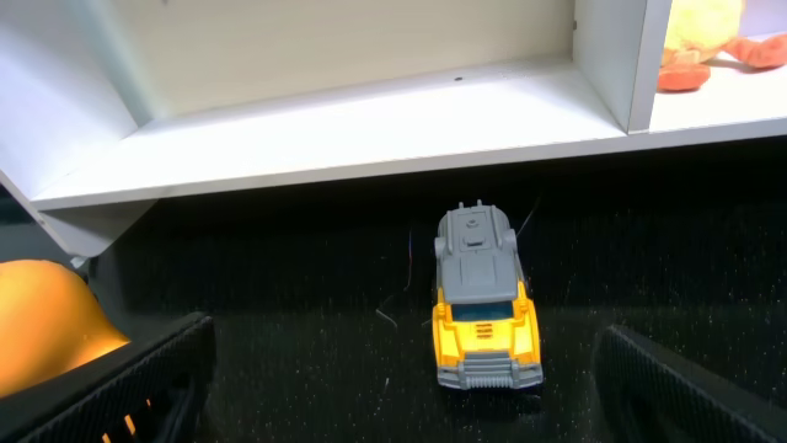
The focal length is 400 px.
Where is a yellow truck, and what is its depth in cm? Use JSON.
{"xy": [486, 313], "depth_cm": 21.2}
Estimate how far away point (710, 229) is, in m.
0.299
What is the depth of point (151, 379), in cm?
7.5
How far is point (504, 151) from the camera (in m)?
0.281
